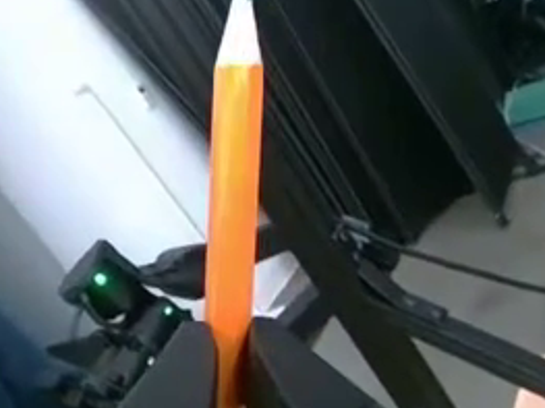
distance camera the spot at pixel (510, 239)
Reply in plain English. Answer: The spot at pixel (510, 239) sits about 2.60 m away.
Verify: the spot at pixel (537, 392) has smaller depth from the camera than the spot at pixel (191, 181). Answer: yes
Camera distance of the spot at pixel (187, 230)? Reply in plain English. Answer: It's about 3.31 m away.
Calculate the distance from the spot at pixel (191, 181) to the spot at pixel (537, 392). Reply in plain English. Answer: Somewhere around 2.85 m.
Please report the distance between the lens and the spot at pixel (69, 162). Reply in plain English. Answer: I'd estimate 3.33 m.
Given the spot at pixel (390, 42) and the spot at pixel (52, 239), return the one closer to the camera. Reply in plain English. Answer: The spot at pixel (390, 42) is closer.
Estimate, in the real 3D scene, the distance from the spot at pixel (510, 239) to the spot at pixel (69, 162). Reply in plain English. Answer: Estimated: 2.05 m.
Can you estimate how far the spot at pixel (52, 239) is from the spot at pixel (390, 42)? Reply in plain English. Answer: It comes to 2.01 m.
